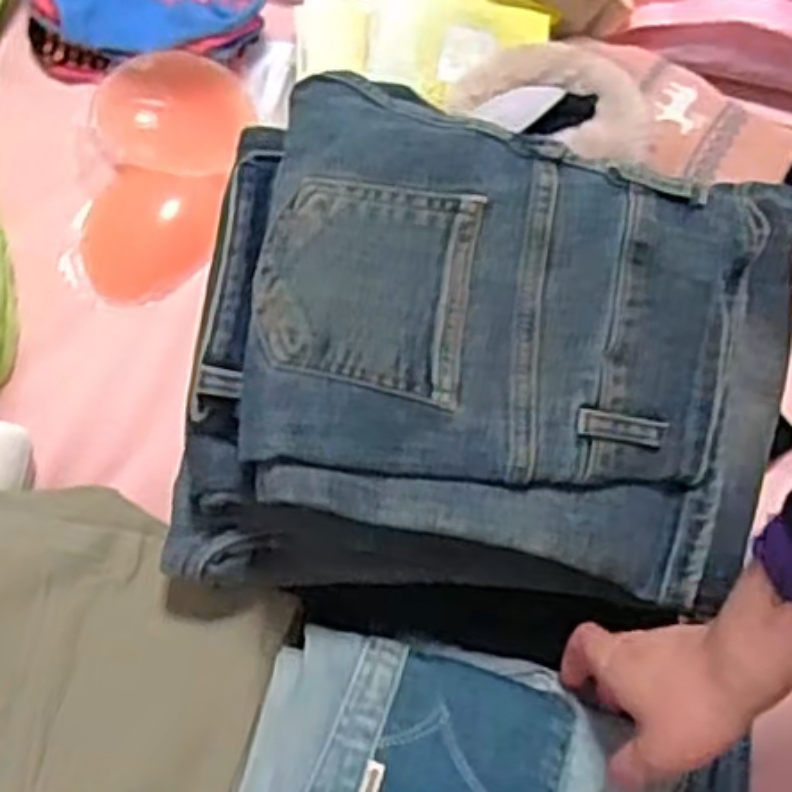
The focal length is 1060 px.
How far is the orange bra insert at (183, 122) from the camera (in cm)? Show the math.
Endpoints: (90, 114), (256, 114)
Real size: about 12.4 cm
Size in pixels = 256 - 90 = 166 px
Distance = focal length * real size / size in pixels = 1060 * 12.4 / 166 = 79.2 cm
